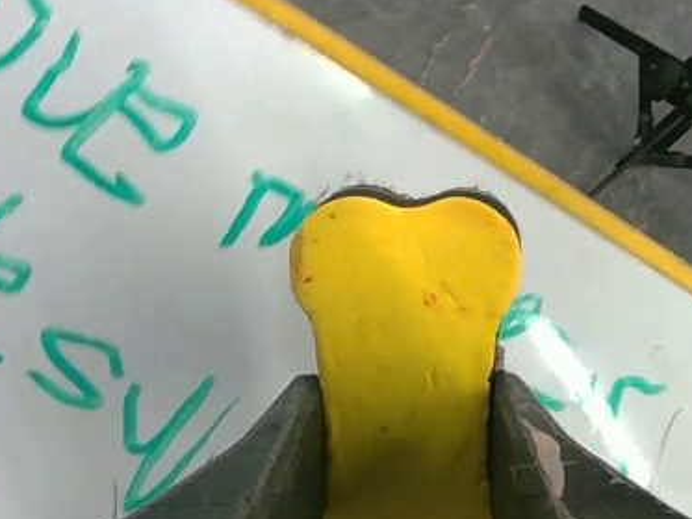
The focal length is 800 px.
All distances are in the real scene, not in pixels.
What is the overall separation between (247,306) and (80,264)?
0.041 m

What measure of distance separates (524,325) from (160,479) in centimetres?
10.1

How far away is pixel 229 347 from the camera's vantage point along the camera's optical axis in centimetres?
20.2

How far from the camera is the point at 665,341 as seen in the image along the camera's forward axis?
7.65 inches

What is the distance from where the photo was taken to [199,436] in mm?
206

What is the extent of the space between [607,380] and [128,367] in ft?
0.394

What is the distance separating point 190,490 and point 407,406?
5.3 cm

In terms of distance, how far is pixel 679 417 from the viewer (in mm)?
198

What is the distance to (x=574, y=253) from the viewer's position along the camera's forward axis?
0.192m

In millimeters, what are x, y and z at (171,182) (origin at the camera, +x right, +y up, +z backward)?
(-41, 18, -195)

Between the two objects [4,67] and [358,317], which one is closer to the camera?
[358,317]

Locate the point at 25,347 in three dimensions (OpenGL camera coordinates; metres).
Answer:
(-0.079, -0.022, -0.205)

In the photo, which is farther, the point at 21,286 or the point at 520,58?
the point at 520,58

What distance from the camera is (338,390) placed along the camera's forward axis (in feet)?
0.456

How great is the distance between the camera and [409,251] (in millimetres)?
136

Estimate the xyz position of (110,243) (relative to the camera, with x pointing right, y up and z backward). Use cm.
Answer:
(-5.6, 0.3, -19.9)

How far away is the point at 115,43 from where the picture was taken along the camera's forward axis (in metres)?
0.190

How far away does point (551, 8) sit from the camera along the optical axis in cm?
49.3

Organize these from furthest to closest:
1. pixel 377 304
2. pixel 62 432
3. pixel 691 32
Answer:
pixel 691 32, pixel 62 432, pixel 377 304

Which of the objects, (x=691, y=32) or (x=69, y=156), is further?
(x=691, y=32)

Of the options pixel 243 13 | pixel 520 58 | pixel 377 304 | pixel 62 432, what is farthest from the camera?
pixel 520 58

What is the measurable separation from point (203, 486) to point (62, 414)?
126 mm

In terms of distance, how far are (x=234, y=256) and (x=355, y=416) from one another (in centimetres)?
7.0
